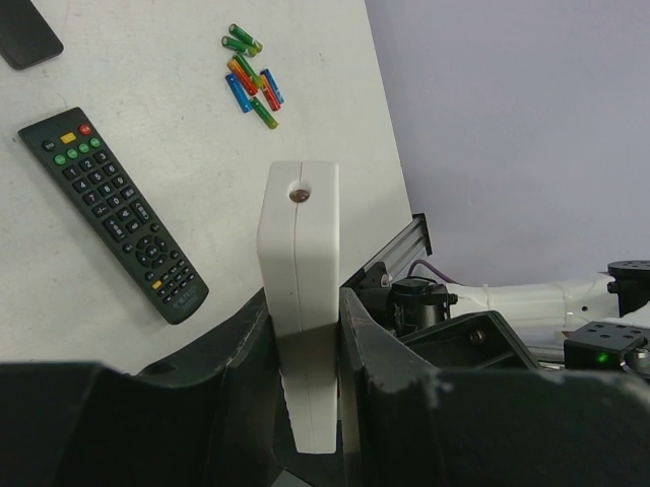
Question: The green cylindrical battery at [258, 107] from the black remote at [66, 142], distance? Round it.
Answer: The 3D distance between the green cylindrical battery at [258, 107] and the black remote at [66, 142] comes to 22 centimeters.

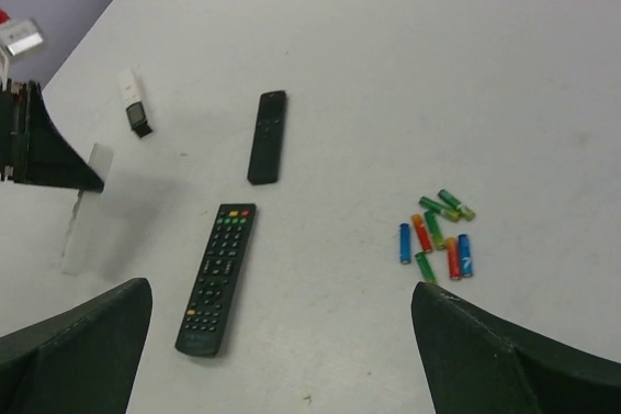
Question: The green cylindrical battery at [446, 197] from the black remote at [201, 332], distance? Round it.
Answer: The 3D distance between the green cylindrical battery at [446, 197] and the black remote at [201, 332] comes to 29 centimeters.

